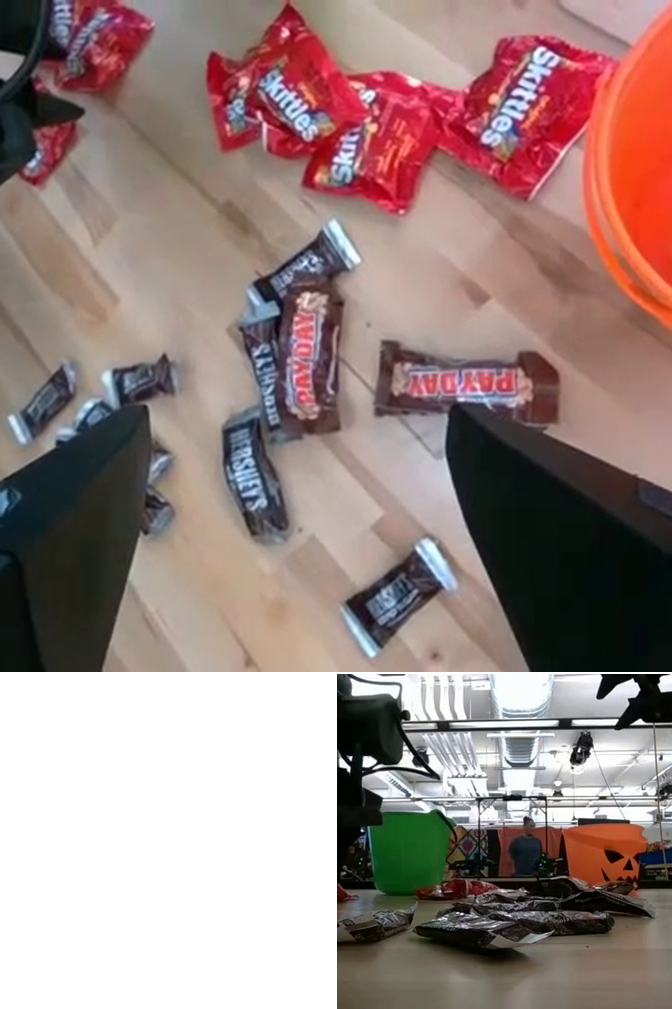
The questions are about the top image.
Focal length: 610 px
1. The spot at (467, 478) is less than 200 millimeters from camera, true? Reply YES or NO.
YES.
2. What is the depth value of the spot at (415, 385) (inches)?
I'd say 13.4 inches.
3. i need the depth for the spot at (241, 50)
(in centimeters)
The spot at (241, 50) sits about 41.7 centimeters away.
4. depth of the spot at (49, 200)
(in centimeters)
Its depth is about 46.8 centimeters.
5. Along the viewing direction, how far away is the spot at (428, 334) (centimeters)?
Around 36.1 centimeters.
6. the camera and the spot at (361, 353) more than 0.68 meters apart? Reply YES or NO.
NO.
